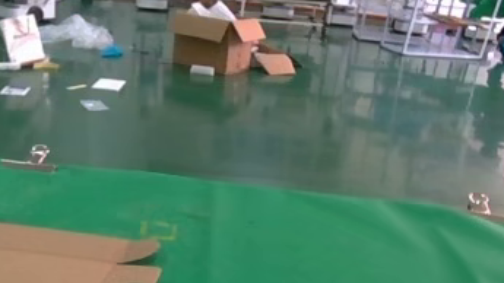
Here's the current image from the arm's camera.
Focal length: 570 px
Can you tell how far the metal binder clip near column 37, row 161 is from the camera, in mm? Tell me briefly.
Around 824 millimetres.
